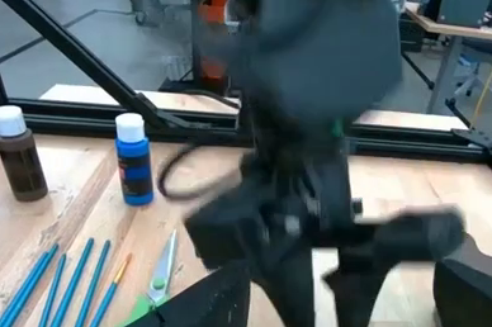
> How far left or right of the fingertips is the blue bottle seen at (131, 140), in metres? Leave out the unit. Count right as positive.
-0.186
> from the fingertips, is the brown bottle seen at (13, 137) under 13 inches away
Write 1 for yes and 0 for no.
0
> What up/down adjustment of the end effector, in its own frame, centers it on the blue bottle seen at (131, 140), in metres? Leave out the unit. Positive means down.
0.028
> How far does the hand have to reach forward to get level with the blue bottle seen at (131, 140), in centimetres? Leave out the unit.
31.7
